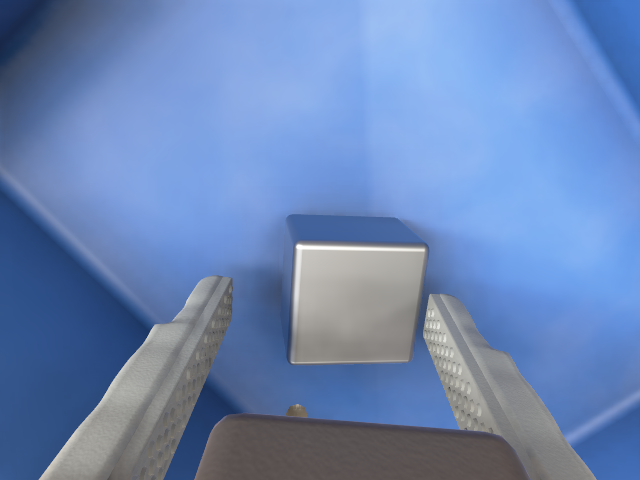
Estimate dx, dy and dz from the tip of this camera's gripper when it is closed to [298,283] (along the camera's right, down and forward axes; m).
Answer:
(-0.011, -0.009, -0.011)

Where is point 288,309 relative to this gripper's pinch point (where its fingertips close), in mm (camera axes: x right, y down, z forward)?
(-14, 1, -3)

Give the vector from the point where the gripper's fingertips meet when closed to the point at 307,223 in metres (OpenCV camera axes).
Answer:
(-0.008, -0.030, 0.006)

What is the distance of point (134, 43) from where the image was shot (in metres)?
0.176

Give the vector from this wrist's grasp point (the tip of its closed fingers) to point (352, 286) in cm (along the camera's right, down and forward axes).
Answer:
(0.8, -0.8, -0.7)

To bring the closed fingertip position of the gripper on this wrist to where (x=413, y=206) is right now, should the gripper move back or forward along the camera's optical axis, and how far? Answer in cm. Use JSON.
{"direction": "forward", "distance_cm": 2.8}

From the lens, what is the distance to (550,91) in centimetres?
18.1

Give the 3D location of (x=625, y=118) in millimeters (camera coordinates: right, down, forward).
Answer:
(121, -48, 184)

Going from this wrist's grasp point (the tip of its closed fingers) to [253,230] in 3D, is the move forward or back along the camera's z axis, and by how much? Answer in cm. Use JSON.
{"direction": "forward", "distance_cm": 3.1}

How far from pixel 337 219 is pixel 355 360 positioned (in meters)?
0.054

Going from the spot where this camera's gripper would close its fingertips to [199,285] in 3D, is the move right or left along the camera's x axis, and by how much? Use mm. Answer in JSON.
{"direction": "left", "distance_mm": 43}

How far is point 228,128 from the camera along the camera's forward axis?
0.607 ft

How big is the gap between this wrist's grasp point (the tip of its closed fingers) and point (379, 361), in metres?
0.028

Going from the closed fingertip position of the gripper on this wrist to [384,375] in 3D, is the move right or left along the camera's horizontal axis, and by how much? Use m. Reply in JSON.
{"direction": "right", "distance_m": 0.027}

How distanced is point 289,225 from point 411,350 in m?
0.065

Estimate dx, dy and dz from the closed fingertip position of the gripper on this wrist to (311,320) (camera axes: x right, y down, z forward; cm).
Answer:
(-0.6, 0.4, -0.6)

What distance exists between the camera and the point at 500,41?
176 mm

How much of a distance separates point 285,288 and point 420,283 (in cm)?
5.1

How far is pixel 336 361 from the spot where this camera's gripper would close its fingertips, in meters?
0.020

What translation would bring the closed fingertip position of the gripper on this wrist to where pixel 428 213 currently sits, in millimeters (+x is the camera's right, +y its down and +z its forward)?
(42, -35, 29)
